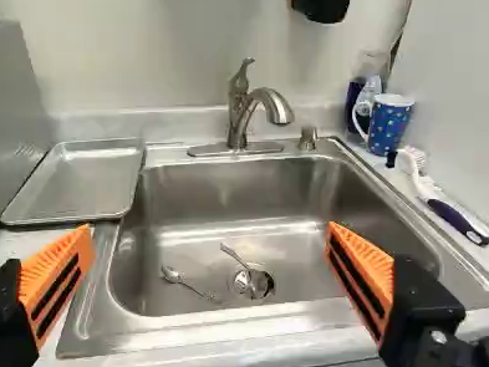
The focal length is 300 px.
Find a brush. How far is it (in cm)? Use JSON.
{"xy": [439, 202], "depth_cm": 57.3}
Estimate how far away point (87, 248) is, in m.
0.180
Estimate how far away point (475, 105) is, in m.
0.564
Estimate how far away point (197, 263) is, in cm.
74.5
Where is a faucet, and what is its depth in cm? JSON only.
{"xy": [240, 108], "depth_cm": 70.3}
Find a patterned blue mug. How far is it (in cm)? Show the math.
Position in the image: (388, 123)
Endpoints: (369, 149), (388, 94)
Span in the image = sqrt((388 - 369)**2 + (149 - 94)**2) = 58 px
True span ~ 14.5 cm
Distance from the camera = focal length * true span / span in the image = 300 * 14.5 / 58 = 75.0 cm
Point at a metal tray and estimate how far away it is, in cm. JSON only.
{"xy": [80, 179], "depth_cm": 69.8}
